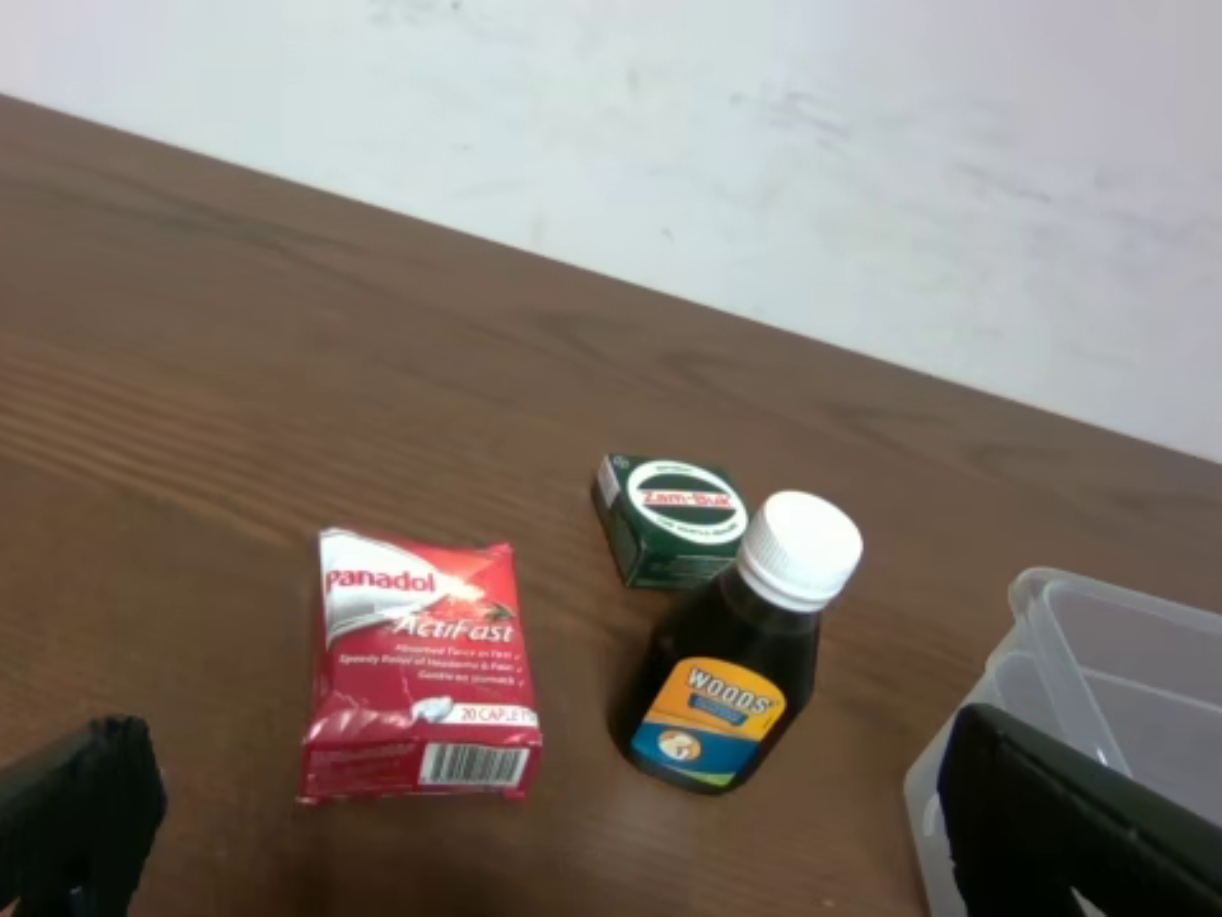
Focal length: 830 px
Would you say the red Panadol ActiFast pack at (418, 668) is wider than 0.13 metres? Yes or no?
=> no
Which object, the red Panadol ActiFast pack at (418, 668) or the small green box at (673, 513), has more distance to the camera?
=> small green box
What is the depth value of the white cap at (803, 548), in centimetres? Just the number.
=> 22.3
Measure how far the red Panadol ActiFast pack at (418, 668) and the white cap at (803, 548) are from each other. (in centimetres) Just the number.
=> 11.7
